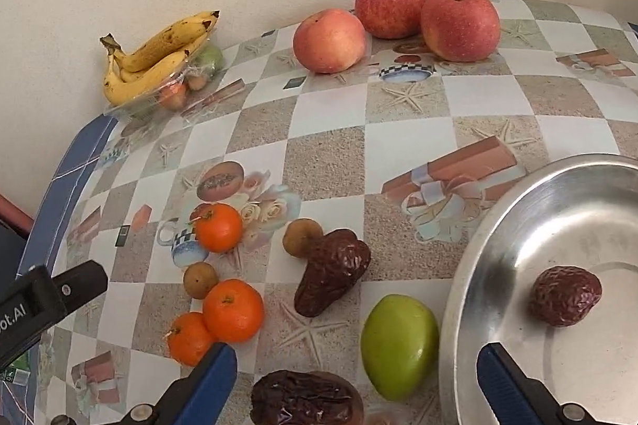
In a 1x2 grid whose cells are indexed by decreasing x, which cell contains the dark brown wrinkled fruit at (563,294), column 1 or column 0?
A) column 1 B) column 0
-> B)
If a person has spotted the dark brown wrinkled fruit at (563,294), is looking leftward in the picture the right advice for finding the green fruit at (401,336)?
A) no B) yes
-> B)
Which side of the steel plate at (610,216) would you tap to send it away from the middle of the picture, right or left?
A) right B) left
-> B)
